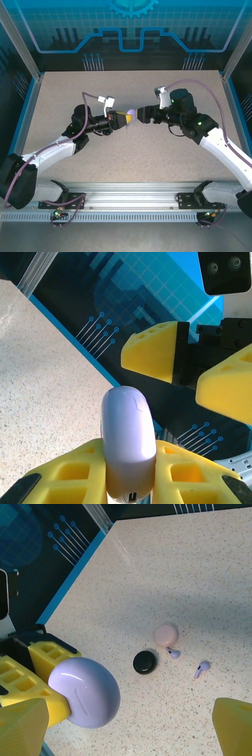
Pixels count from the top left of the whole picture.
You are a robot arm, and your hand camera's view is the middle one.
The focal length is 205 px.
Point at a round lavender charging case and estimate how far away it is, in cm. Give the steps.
Position in the image: (127, 436)
Edges: (103, 446), (155, 441)
Apparent size = sqrt((155 - 103)^2 + (446 - 441)^2) = 52 px
True size ≈ 1.9 cm
Distance = focal length * true size / apparent size = 205 * 1.9 / 52 = 7.5 cm
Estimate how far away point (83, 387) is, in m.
0.569
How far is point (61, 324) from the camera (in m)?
0.756
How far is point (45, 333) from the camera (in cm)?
62.0
